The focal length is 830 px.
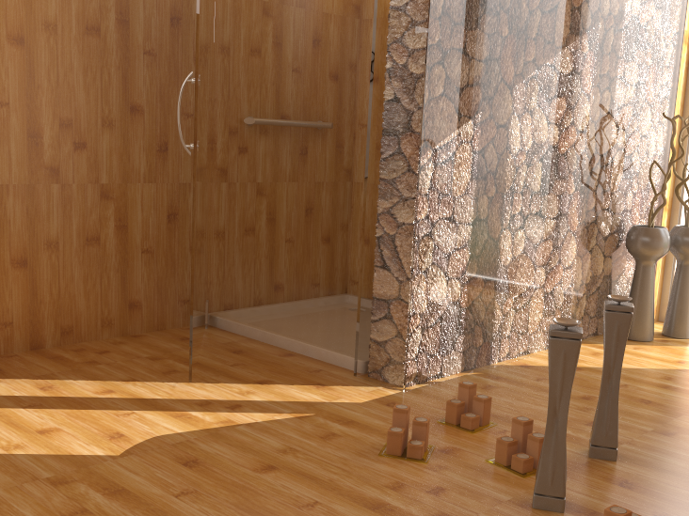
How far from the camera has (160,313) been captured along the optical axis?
145 inches

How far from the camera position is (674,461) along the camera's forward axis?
246 centimetres

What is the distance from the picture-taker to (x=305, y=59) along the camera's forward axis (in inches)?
161

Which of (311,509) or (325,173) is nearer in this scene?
(311,509)

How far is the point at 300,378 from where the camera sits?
122 inches

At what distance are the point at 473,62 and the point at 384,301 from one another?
0.91 metres

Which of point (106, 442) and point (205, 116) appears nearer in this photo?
point (106, 442)

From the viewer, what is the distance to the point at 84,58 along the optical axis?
10.7ft

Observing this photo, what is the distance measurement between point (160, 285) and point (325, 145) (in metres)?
1.17

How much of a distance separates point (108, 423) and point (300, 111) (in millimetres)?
2090

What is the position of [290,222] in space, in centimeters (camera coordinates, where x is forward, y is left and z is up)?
(418, 27, 18)

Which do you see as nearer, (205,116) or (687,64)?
(205,116)

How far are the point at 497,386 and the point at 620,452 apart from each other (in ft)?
2.20

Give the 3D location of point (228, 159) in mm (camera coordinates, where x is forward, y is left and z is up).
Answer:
(3840, 536, 454)

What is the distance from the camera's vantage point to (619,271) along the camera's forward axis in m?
4.08

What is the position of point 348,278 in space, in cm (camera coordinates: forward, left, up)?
(453, -2, -11)

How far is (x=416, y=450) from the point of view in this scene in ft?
7.73

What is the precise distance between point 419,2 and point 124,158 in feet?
4.57

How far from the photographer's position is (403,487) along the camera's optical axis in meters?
2.16

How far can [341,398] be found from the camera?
2869 mm

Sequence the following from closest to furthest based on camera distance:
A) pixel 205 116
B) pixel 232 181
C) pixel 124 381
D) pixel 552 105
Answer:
1. pixel 124 381
2. pixel 205 116
3. pixel 552 105
4. pixel 232 181

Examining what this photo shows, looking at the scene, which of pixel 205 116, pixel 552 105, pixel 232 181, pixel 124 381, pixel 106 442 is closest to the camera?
pixel 106 442

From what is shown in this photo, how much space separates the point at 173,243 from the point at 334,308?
3.24 feet
